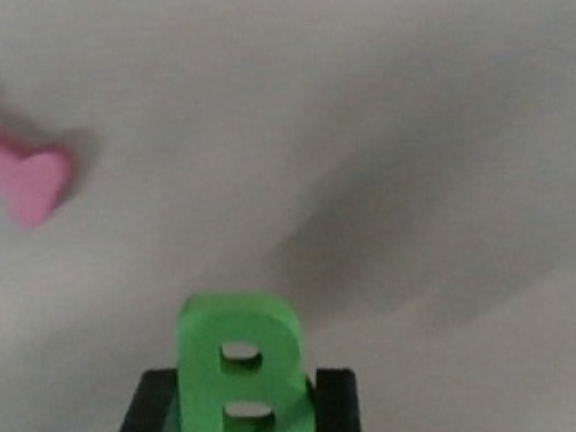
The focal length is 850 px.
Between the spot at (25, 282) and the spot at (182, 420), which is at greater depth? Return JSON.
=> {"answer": "spot at (25, 282)"}
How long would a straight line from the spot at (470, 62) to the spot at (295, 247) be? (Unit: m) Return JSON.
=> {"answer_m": 0.054}
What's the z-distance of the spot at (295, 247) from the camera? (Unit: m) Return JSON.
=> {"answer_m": 0.186}
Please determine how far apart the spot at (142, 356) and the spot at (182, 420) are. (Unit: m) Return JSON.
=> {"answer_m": 0.044}
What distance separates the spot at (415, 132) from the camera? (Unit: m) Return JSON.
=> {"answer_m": 0.176}
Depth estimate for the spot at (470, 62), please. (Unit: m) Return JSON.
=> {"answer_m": 0.171}
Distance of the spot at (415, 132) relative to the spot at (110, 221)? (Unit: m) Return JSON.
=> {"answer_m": 0.068}
